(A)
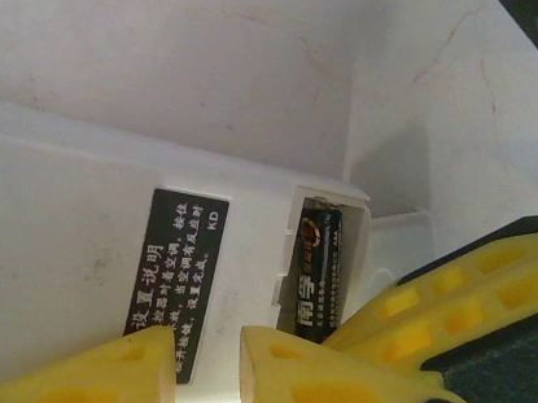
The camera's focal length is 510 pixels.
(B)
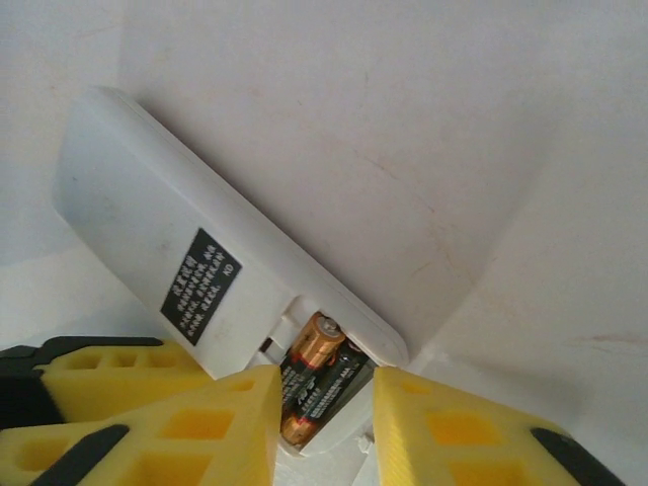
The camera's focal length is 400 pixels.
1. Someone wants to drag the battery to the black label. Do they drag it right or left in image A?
left
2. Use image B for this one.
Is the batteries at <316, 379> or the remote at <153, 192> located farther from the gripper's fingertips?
remote
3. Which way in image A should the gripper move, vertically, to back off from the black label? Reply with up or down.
down
